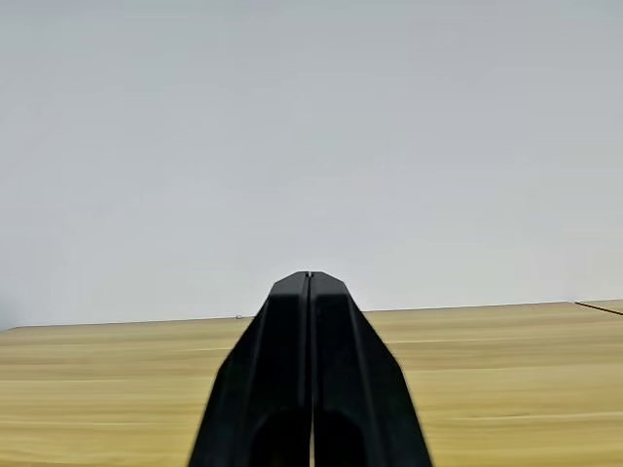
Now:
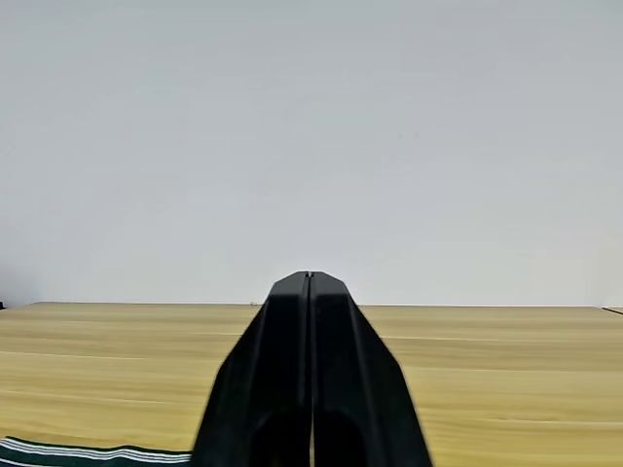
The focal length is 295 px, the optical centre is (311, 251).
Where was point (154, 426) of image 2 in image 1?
[140, 448]
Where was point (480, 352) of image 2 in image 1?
[458, 352]
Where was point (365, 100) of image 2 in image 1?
[338, 114]
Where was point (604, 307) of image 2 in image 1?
[576, 302]
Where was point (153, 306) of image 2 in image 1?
[136, 325]
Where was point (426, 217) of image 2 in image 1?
[403, 224]
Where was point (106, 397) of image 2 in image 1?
[91, 421]
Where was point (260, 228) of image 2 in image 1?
[242, 241]
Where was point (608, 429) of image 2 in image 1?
[577, 420]
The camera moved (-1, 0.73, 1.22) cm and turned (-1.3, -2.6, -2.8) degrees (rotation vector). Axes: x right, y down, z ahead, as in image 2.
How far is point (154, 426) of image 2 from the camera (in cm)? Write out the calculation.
Match in image 1: (140, 448)
Lens distortion: small
Without the rotation = (140, 448) rotated by (1.3, 2.6, 2.8) degrees = (151, 426)
Parallax in x = 151 - 154 = -3 px, too small to triangulate
Depth ~ 29.6 cm
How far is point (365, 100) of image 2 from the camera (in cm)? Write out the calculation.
Match in image 1: (338, 114)
Lens distortion: small
Without the rotation = (338, 114) rotated by (1.3, 2.6, 2.8) degrees = (359, 107)
Parallax in y = 107 - 100 = 7 px, too small to triangulate
Depth ~ 58.2 cm
